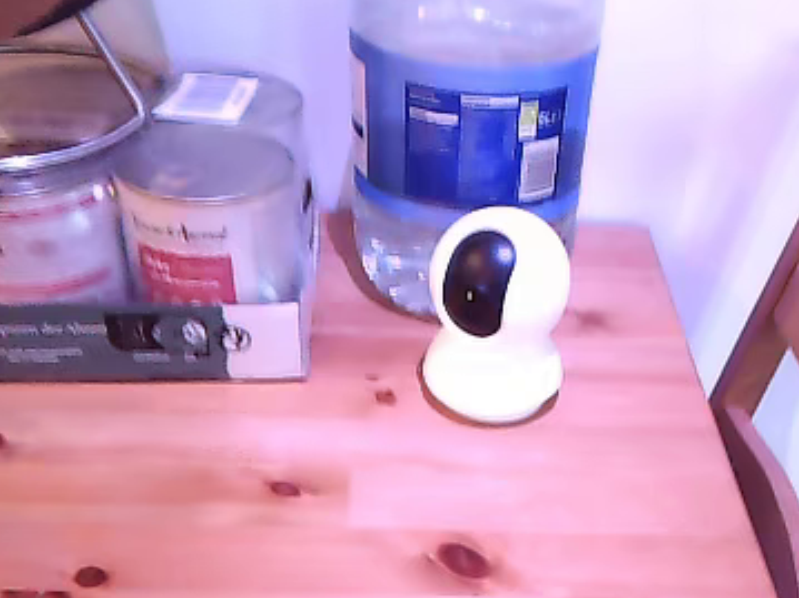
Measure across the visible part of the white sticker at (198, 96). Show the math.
Real size ≈ 5.2 cm
Edges: (169, 94), (251, 100)
Size in the image = √((251 - 169)² + (100 - 94)²) = 82 px
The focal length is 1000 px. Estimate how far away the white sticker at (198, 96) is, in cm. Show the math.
Depth = focal length × real size / size in the image = 1000 × 5.2 / 82 = 63.4 cm
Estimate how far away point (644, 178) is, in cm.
82.0
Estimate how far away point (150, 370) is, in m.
0.602
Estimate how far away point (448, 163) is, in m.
0.600
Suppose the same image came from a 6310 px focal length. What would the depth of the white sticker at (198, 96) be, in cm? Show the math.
Depth = focal length × real size / size in the image = 6310 × 5.2 / 82 = 400.1 cm
